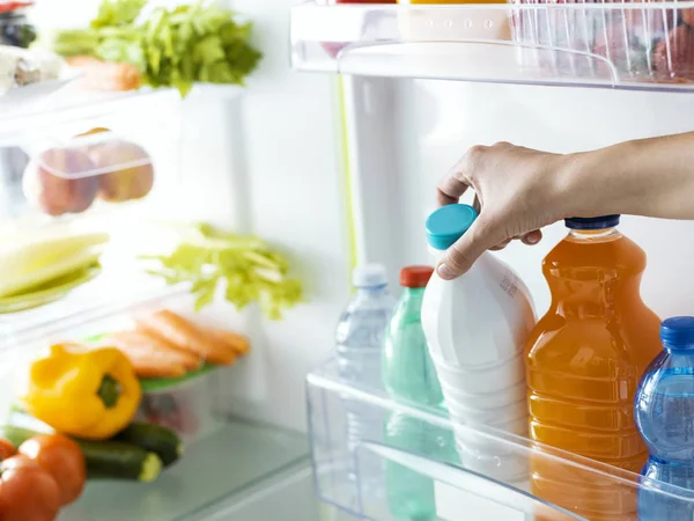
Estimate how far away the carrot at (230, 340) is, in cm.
177.8
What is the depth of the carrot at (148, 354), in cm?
169.9
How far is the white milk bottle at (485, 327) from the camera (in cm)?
127.4
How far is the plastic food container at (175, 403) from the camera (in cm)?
172.7
